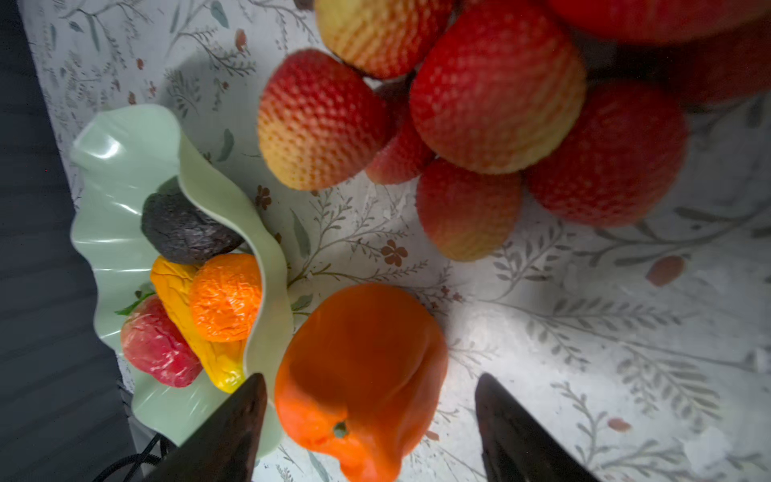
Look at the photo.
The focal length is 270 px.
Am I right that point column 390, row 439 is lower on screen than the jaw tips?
Yes.
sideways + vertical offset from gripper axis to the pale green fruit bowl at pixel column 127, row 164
16.5 centimetres to the left, 4.5 centimetres up.
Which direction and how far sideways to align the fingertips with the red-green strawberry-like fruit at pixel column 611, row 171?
5.9 centimetres to the right.
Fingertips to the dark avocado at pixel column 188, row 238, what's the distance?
13.5 centimetres.
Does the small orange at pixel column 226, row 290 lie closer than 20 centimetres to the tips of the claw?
Yes.
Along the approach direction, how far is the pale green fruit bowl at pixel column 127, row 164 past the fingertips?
12.4 centimetres.
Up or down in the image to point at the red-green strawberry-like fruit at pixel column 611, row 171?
Up.
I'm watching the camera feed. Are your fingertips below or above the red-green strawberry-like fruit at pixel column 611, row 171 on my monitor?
Below.
